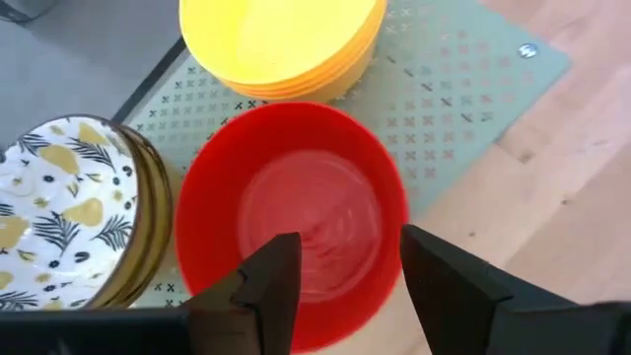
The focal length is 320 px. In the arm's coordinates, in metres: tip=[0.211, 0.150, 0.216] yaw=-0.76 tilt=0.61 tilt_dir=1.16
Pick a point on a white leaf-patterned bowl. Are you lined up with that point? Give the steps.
White leaf-patterned bowl: pixel (69, 180)
Going straight down, the gripper lands at: (366, 241)
Gap right in the image ~ -0.198 m
Gap up in the image ~ 0.042 m
Image right, in the arm's axes = (cos(yaw), sin(yaw)) = (cos(-0.76), sin(-0.76)) = (0.725, -0.689)
Image up, in the arm's axes = (-sin(yaw), cos(yaw)) = (0.689, 0.725)
Move = gap right * image right + gap up * image up = -0.198 * (0.725, -0.689) + 0.042 * (0.689, 0.725) = (-0.115, 0.167) m
New position = tip + move = (0.211, 0.150) + (-0.115, 0.167) = (0.096, 0.317) m
Distance to move = sqrt((-0.115)**2 + 0.167**2) = 0.203 m
Lined up (within 0.02 m)? 0.203 >= 0.02, so no
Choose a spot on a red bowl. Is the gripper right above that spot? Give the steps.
Red bowl: pixel (292, 173)
Going straight down, the gripper lands at: (366, 241)
Gap right in the image ~ -0.043 m
Gap up in the image ~ 0.041 m
Image right, in the arm's axes = (cos(yaw), sin(yaw)) = (cos(-0.76), sin(-0.76)) = (0.725, -0.689)
Image up, in the arm's axes = (-sin(yaw), cos(yaw)) = (0.689, 0.725)
Move = gap right * image right + gap up * image up = -0.043 * (0.725, -0.689) + 0.041 * (0.689, 0.725) = (-0.003, 0.059) m
New position = tip + move = (0.211, 0.150) + (-0.003, 0.059) = (0.208, 0.209) m
Distance to move = sqrt((-0.003)**2 + 0.059**2) = 0.059 m
Lined up (within 0.02 m)? 0.059 >= 0.02, so no
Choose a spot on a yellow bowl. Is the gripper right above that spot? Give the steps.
Yellow bowl: pixel (259, 40)
Going straight down, the gripper lands at: (366, 241)
Gap right in the image ~ -0.067 m
Gap up in the image ~ 0.135 m
Image right, in the arm's axes = (cos(yaw), sin(yaw)) = (cos(-0.76), sin(-0.76)) = (0.725, -0.689)
Image up, in the arm's axes = (-sin(yaw), cos(yaw)) = (0.689, 0.725)
Move = gap right * image right + gap up * image up = -0.067 * (0.725, -0.689) + 0.135 * (0.689, 0.725) = (0.044, 0.144) m
New position = tip + move = (0.211, 0.150) + (0.044, 0.144) = (0.255, 0.294) m
Distance to move = sqrt(0.044**2 + 0.144**2) = 0.151 m
Lined up (within 0.02 m)? 0.151 >= 0.02, so no
